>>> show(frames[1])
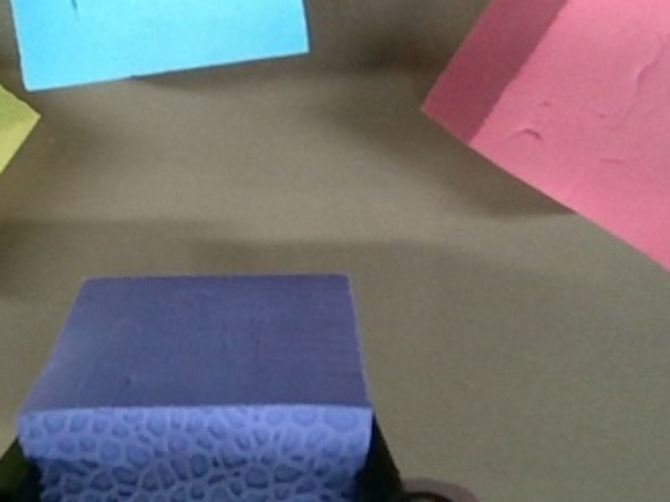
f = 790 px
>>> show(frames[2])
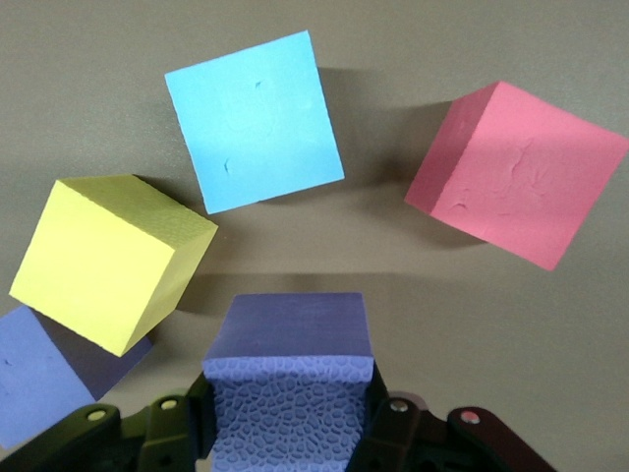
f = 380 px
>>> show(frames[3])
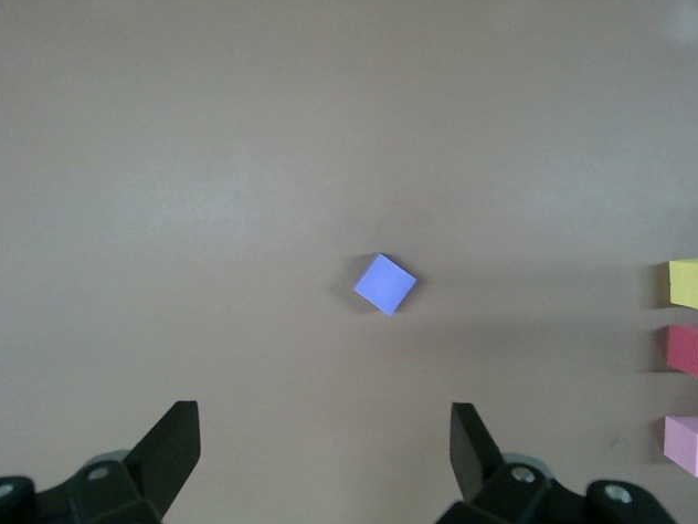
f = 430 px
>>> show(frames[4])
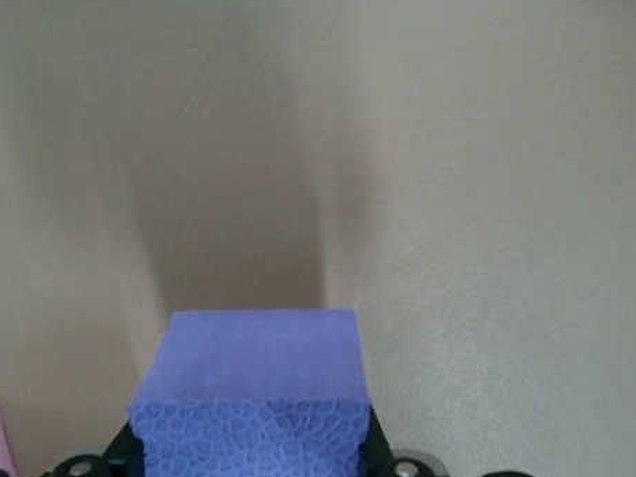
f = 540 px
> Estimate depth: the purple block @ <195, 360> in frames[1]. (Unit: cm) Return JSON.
{"result_cm": 14.8}
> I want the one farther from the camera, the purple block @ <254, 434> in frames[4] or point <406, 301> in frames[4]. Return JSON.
{"result": "point <406, 301> in frames[4]"}
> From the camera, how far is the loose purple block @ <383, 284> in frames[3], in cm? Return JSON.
{"result_cm": 56.4}
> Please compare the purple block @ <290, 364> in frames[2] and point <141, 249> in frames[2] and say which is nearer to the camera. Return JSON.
{"result": "purple block @ <290, 364> in frames[2]"}
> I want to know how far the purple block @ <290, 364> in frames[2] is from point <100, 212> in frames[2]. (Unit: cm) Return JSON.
{"result_cm": 10.7}
